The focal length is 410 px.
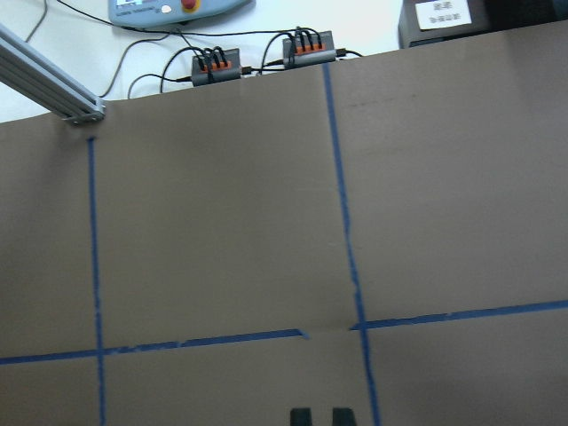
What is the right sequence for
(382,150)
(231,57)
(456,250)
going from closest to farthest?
(456,250), (382,150), (231,57)

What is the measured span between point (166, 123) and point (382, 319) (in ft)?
1.482

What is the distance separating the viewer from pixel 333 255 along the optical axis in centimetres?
59.3

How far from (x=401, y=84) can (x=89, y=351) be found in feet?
2.041

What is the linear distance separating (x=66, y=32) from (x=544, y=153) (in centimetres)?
91.4

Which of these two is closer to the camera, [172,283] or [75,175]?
[172,283]

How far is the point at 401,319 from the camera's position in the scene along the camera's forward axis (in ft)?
1.850

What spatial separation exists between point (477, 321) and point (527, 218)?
0.158 m

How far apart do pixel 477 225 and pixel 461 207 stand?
3.4cm

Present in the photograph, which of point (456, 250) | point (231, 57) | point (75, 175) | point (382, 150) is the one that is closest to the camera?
point (456, 250)

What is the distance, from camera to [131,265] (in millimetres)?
635

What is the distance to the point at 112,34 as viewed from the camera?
32.82 inches

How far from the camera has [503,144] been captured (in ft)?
1.919

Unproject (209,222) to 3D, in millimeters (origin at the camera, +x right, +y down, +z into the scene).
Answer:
(-115, 16, 629)

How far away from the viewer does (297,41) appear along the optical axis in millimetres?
724

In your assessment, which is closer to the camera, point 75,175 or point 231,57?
point 75,175

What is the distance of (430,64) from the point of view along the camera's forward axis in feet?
2.038

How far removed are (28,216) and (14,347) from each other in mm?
207

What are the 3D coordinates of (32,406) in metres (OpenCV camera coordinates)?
(-0.383, 0.296, 0.618)

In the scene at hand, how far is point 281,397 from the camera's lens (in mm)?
569

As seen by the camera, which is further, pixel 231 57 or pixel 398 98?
pixel 231 57

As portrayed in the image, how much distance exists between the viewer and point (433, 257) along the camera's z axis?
1.875 feet

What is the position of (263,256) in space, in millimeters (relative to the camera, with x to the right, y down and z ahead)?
(-33, 67, 608)
